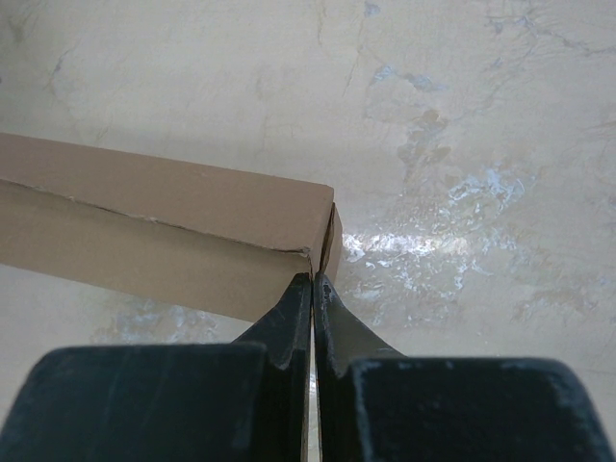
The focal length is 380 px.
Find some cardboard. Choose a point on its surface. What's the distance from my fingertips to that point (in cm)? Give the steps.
Where the fingertips would meet: pixel (312, 282), depth ≈ 14.9 cm
Cardboard: pixel (116, 204), depth ≈ 17.2 cm
Forward = object depth - fingertip depth = 17.2 - 14.9 = 2.3 cm
Right of the fingertips ≈ -8.9 cm
Down from the fingertips ≈ -3.3 cm
Distance = √(forward² + right² + down²) = √(2.3² + (-8.9)² + (-3.3)²) = 9.8 cm
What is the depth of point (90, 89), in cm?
39.2
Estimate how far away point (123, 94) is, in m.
0.39
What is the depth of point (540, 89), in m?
0.35
